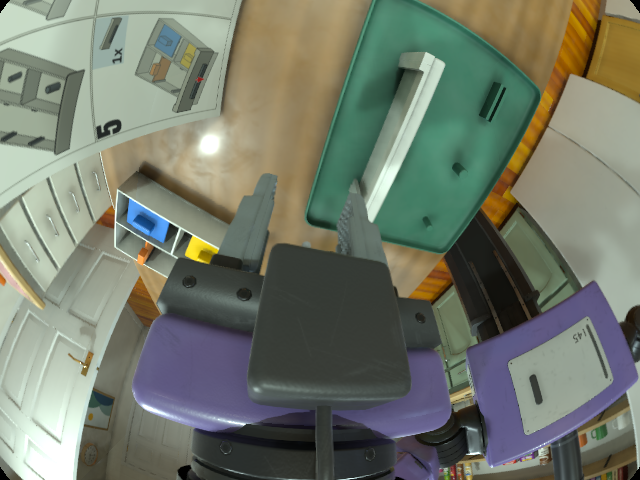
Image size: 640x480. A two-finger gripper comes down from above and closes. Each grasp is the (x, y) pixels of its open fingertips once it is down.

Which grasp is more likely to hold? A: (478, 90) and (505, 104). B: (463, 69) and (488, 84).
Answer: A

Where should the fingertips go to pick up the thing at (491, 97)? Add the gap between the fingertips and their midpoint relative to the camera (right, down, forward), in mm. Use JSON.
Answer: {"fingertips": [[479, 126], [498, 73]], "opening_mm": 74, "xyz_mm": [198, -163, 192]}

